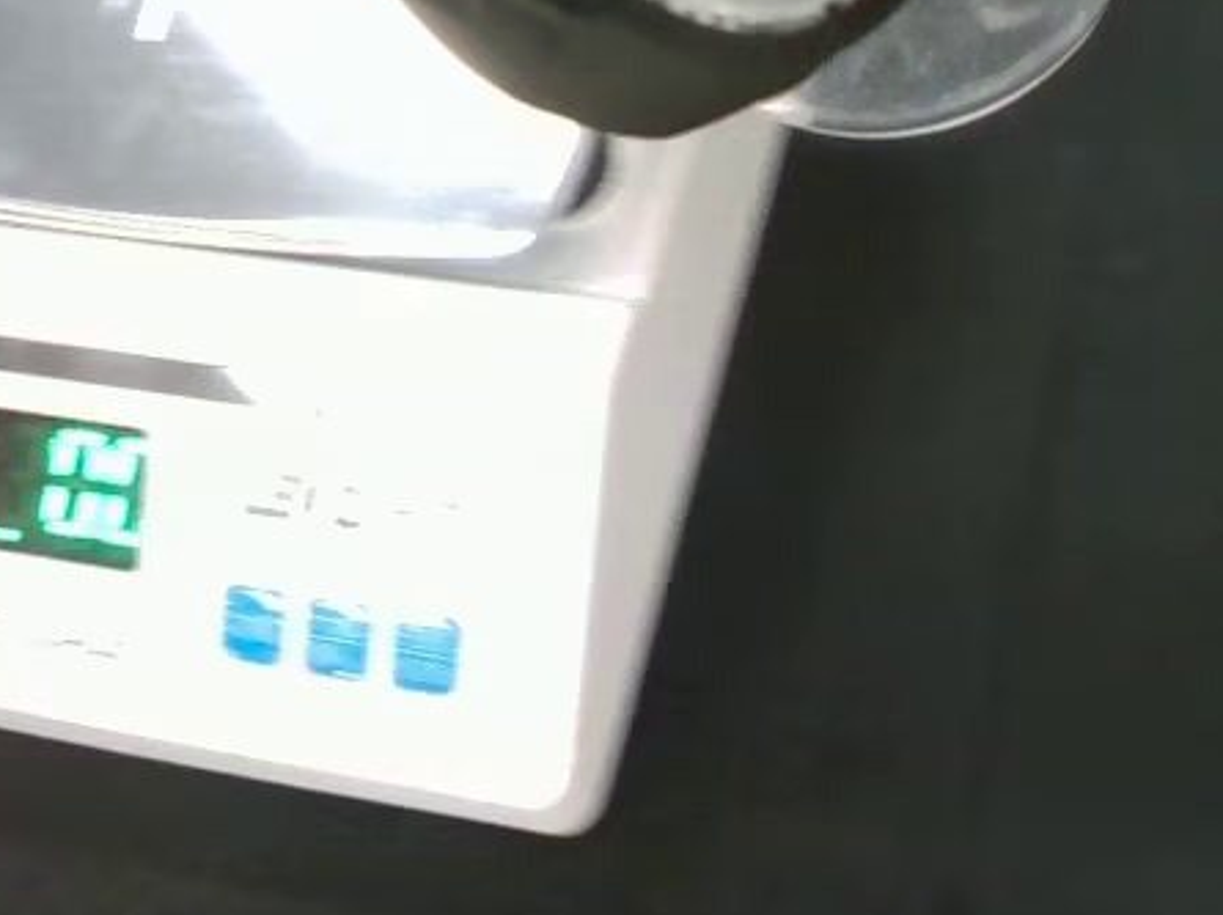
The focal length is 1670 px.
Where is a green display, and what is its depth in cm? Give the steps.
Location: (53, 484)
Edge pixels: (42, 552), (61, 422)
Span in pixels = √((61 − 42)² + (552 − 422)²) = 131 px
Real span ≈ 2.4 cm
Depth = focal length × real span ÷ span in pixels = 1670 × 2.4 ÷ 131 = 30.6 cm
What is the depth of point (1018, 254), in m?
0.350
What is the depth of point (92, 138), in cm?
29.9
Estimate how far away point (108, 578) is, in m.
0.299
